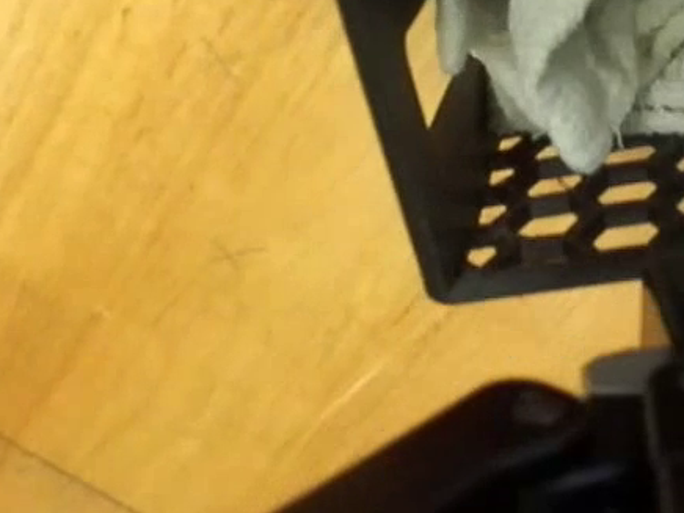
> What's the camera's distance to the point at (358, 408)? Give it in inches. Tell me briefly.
Looking through the camera, the point at (358, 408) is about 15.5 in away.
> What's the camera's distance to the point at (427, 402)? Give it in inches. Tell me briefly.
Looking through the camera, the point at (427, 402) is about 15.2 in away.
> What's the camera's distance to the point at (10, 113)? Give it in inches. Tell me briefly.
Looking through the camera, the point at (10, 113) is about 14.5 in away.
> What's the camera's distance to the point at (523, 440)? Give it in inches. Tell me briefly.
Looking through the camera, the point at (523, 440) is about 4.3 in away.
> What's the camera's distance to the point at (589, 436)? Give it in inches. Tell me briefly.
Looking through the camera, the point at (589, 436) is about 4.4 in away.
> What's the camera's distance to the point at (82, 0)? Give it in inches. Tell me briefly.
Looking through the camera, the point at (82, 0) is about 13.5 in away.
